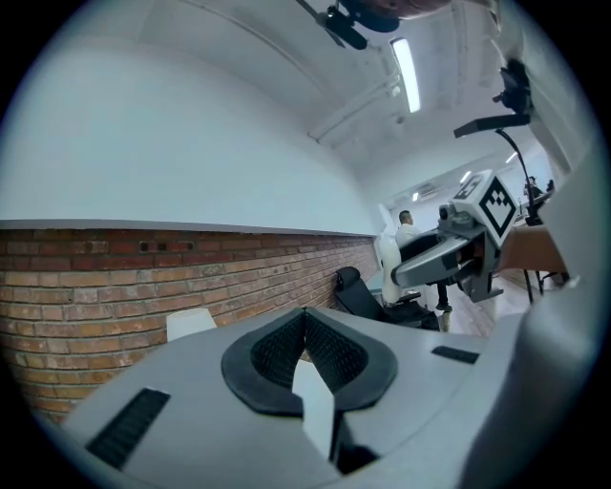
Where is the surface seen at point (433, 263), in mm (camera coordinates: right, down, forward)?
(141, 23, 126)

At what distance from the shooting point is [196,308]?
480 millimetres

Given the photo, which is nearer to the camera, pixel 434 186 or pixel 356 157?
pixel 356 157

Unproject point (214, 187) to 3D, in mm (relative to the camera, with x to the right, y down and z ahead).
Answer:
(-395, -240, 548)

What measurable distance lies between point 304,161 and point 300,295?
1.176m

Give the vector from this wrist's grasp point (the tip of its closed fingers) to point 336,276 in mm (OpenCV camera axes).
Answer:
(297, 275, 1236)

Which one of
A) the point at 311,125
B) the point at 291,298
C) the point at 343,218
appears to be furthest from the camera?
the point at 311,125

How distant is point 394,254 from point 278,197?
0.798m

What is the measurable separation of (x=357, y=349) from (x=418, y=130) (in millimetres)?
3852

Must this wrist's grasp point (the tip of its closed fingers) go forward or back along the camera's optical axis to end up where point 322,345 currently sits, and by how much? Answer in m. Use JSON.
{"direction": "back", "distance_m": 0.026}

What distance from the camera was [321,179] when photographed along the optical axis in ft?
4.724

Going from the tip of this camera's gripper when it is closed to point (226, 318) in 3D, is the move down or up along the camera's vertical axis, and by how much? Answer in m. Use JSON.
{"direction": "down", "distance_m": 0.290}

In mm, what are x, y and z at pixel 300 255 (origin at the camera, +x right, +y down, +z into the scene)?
(-33, 96, 1049)

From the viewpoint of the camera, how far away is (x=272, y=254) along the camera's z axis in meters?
0.864

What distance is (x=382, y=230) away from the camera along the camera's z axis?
9.436 feet

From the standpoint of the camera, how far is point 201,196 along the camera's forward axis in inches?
19.61

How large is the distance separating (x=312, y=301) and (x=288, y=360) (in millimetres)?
987

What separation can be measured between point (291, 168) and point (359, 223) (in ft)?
4.232

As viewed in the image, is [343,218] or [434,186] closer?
[343,218]

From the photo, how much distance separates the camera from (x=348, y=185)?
2.183m

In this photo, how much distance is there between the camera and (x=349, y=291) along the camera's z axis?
118.1cm

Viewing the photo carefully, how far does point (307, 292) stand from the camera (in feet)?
3.263

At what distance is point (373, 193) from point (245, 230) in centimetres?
305.5

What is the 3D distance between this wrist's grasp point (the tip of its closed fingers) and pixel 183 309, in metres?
0.627

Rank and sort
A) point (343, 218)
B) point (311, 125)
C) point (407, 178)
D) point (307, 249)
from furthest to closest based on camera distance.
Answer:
point (407, 178)
point (311, 125)
point (343, 218)
point (307, 249)

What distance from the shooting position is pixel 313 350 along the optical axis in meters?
0.090

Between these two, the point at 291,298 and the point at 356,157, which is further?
the point at 356,157
